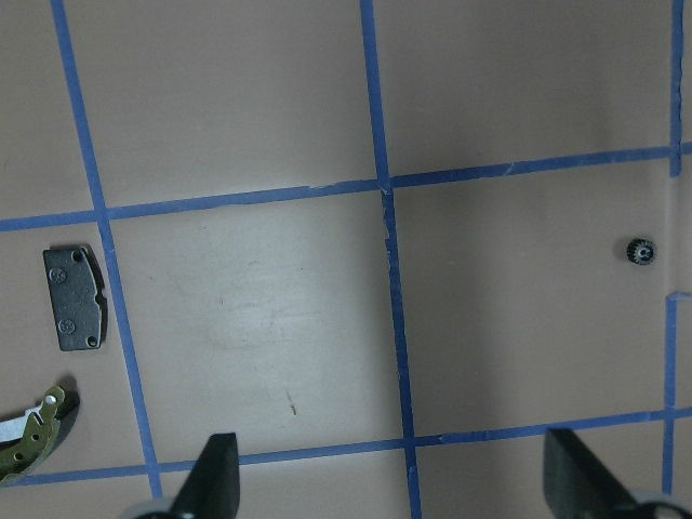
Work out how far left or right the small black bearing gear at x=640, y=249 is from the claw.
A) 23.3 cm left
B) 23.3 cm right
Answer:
B
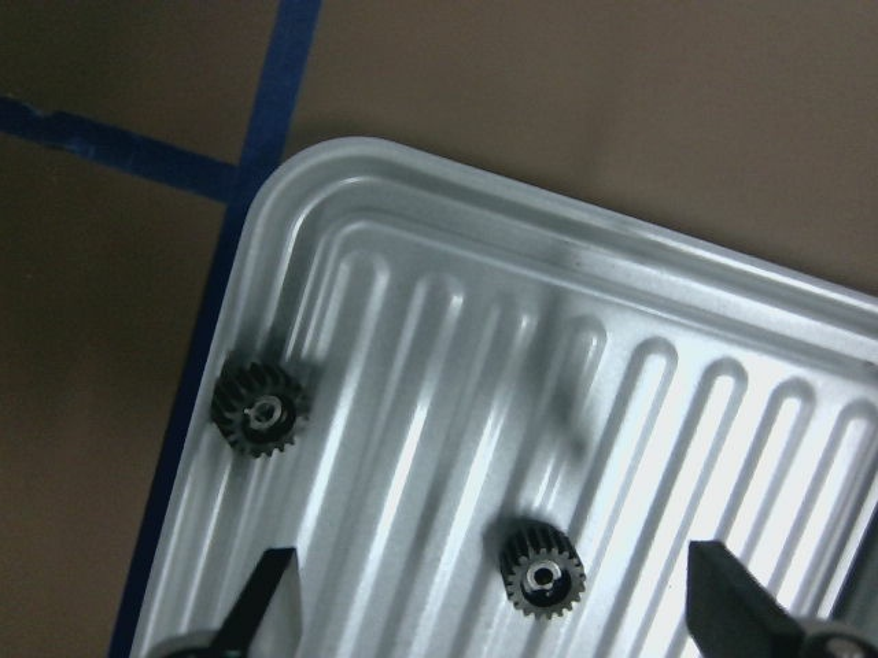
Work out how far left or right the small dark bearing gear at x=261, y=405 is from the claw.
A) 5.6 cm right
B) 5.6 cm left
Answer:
B
